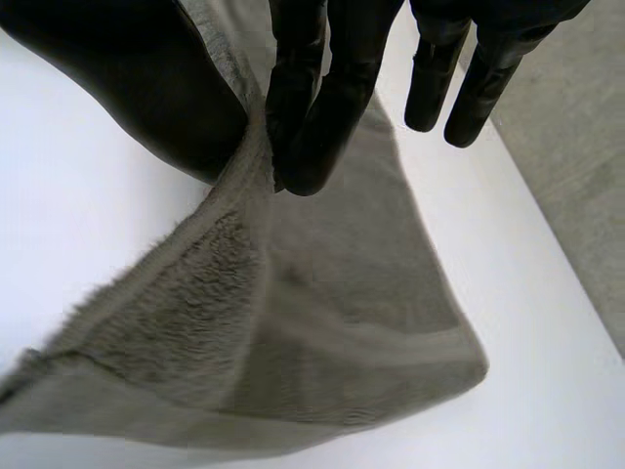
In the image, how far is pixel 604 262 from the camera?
60.3 cm

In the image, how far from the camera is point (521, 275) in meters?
0.542

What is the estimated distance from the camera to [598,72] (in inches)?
25.27

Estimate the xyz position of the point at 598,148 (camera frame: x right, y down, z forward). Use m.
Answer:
(0.478, -0.138, 0.629)

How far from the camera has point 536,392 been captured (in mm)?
442

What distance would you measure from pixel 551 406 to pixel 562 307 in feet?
0.568

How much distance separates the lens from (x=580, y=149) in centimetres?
65.2

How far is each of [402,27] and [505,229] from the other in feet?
1.563

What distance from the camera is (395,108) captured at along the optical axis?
57.4 centimetres

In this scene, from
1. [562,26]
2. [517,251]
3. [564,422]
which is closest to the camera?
[564,422]

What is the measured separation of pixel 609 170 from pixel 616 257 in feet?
0.460

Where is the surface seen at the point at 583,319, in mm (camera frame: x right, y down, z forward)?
(411, 133, 570)

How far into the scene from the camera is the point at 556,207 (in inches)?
26.56

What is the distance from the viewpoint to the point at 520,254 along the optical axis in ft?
1.868

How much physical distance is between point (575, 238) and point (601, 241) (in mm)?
37

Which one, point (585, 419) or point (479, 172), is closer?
point (585, 419)

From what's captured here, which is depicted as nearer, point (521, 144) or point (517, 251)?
point (517, 251)
